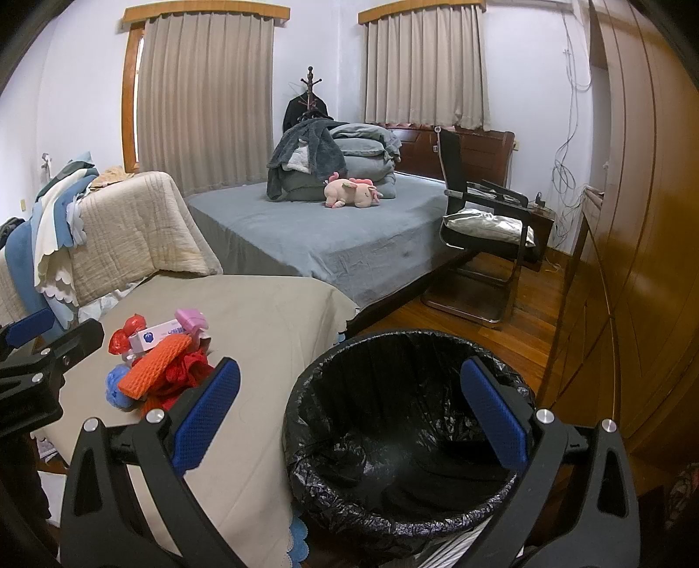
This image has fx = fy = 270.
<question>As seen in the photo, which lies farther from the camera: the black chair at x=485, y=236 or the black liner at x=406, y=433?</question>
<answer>The black chair.</answer>
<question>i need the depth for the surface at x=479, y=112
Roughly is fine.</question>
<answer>1.83m.</answer>
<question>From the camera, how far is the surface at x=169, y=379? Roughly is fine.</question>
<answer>0.29m.</answer>
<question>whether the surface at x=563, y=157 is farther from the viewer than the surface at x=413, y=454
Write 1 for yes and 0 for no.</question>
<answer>1</answer>
